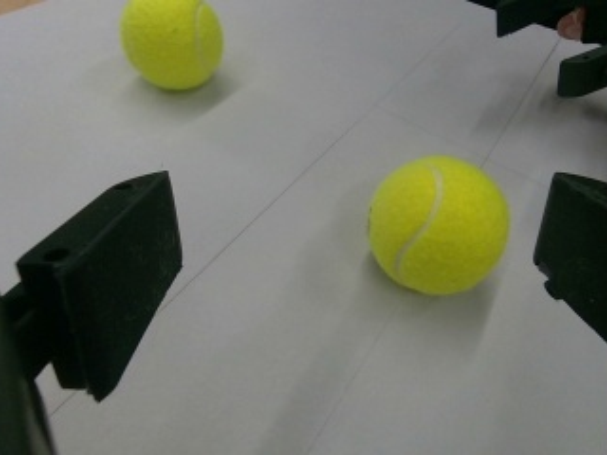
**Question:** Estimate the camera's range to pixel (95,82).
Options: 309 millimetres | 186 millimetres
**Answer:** 309 millimetres

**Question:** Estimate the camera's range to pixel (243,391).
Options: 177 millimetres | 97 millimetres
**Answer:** 177 millimetres

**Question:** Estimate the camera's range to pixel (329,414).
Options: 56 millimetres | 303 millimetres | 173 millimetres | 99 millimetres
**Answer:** 173 millimetres

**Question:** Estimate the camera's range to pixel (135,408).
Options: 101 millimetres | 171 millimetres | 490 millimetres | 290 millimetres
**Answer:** 171 millimetres

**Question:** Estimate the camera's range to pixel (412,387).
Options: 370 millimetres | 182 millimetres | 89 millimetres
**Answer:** 182 millimetres

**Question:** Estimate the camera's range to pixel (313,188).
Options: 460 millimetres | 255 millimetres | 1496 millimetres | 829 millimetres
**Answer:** 255 millimetres

